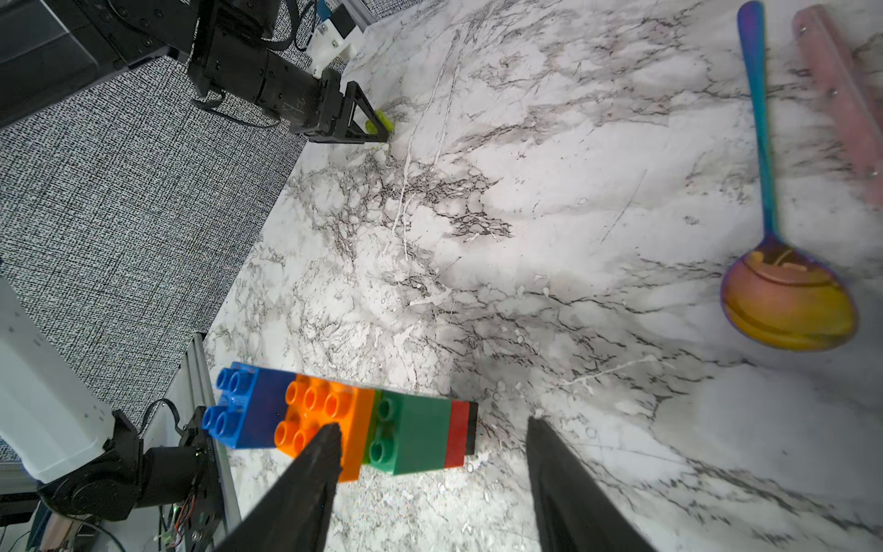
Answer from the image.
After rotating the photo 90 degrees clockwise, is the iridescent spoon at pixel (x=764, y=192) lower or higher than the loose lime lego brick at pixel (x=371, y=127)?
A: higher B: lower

B

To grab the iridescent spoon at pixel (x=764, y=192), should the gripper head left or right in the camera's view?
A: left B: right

B

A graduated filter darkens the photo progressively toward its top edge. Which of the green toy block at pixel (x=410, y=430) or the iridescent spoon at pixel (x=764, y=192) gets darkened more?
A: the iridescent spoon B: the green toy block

A

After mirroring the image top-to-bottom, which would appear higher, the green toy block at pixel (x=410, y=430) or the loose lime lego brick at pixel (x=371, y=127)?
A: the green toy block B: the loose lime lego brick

A

